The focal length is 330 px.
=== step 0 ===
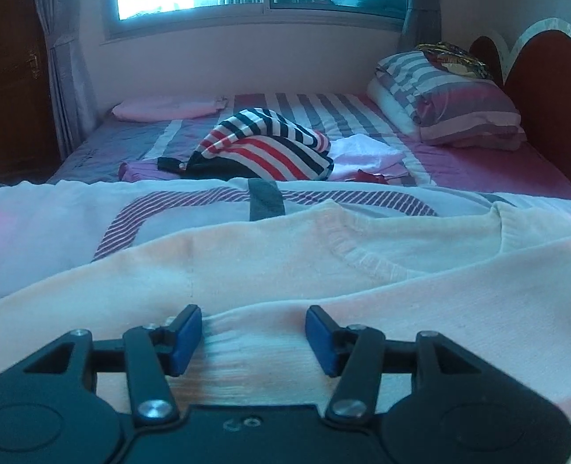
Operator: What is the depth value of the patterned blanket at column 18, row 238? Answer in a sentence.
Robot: The z-distance from the camera to the patterned blanket at column 18, row 238 is 8.0 inches.
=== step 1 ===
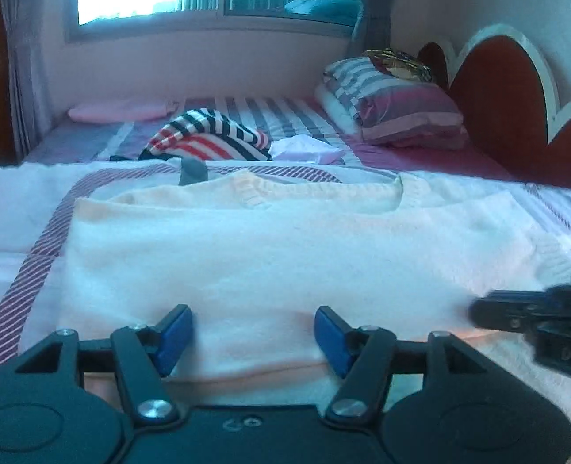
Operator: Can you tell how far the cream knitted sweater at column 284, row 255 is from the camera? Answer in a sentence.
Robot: The z-distance from the camera to the cream knitted sweater at column 284, row 255 is 8.1 inches.
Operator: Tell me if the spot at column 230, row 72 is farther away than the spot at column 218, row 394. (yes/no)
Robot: yes
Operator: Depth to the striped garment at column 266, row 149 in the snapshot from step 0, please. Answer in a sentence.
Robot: Seen from the camera, the striped garment at column 266, row 149 in the snapshot from step 0 lies at a depth of 26.1 inches.
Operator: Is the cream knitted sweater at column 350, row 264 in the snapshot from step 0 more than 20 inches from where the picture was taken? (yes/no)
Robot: no
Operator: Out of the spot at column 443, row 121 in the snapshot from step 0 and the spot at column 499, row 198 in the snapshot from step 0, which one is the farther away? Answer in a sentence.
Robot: Looking at the spot at column 443, row 121 in the snapshot from step 0 and the spot at column 499, row 198 in the snapshot from step 0, the one further back is the spot at column 443, row 121 in the snapshot from step 0.
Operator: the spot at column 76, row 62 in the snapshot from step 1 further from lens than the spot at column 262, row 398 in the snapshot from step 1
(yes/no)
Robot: yes
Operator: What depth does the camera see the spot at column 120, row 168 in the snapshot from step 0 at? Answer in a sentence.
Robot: From where the picture was taken, the spot at column 120, row 168 in the snapshot from step 0 is about 31.4 inches away.
